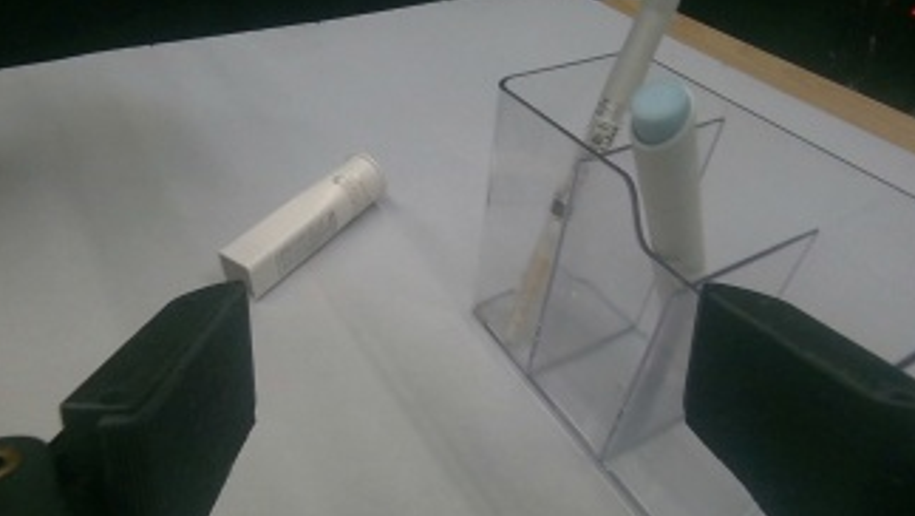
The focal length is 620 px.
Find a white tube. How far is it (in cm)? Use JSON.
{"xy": [270, 250], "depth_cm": 25.8}
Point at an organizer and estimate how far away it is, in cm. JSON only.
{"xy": [820, 236], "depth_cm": 17.3}
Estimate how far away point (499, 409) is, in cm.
22.5
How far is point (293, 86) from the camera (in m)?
0.41
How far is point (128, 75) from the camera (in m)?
0.41
